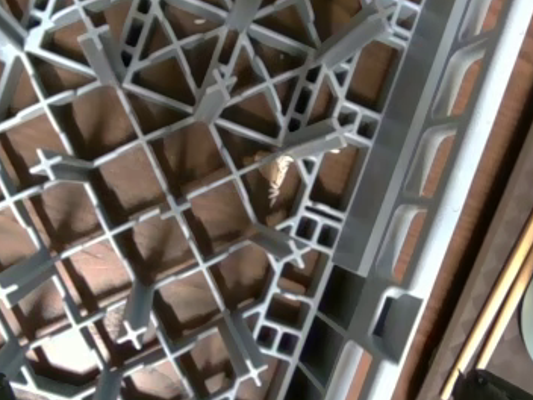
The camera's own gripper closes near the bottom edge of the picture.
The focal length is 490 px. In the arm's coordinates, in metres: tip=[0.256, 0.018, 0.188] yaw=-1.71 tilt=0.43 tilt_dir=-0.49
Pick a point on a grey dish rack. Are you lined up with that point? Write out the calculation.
Grey dish rack: at (377, 237)
Going straight down, the gripper lands at: (178, 261)
Gap right in the image: about 0.098 m
Gap up in the image: about 0.020 m
Image right, in the arm's axes = (cos(yaw), sin(yaw)) = (cos(-1.71), sin(-1.71)) = (-0.139, -0.990)
Image up, in the arm's axes = (-sin(yaw), cos(yaw)) = (0.990, -0.139)
Move = gap right * image right + gap up * image up = 0.098 * (-0.139, -0.990) + 0.020 * (0.990, -0.139) = (0.006, -0.100) m
New position = tip + move = (0.256, 0.018) + (0.006, -0.100) = (0.262, -0.082) m
Distance to move = sqrt(0.006^2 + (-0.100)^2) = 0.100 m
Lined up (within 0.02 m)? 0.100 >= 0.02, so no
